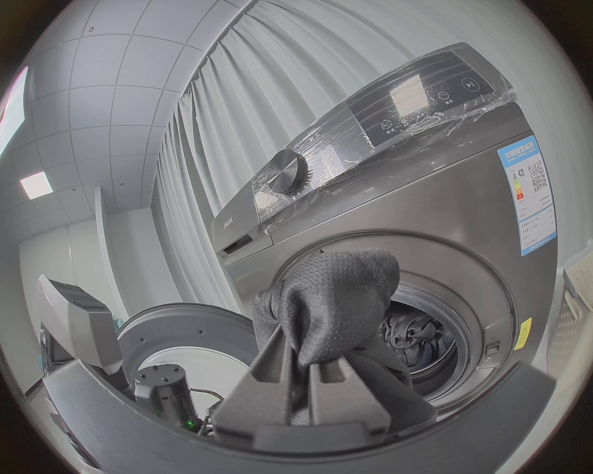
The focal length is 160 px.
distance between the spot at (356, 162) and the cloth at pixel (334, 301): 0.149 m
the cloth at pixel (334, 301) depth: 0.054 m
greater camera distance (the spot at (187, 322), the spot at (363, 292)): the spot at (187, 322)
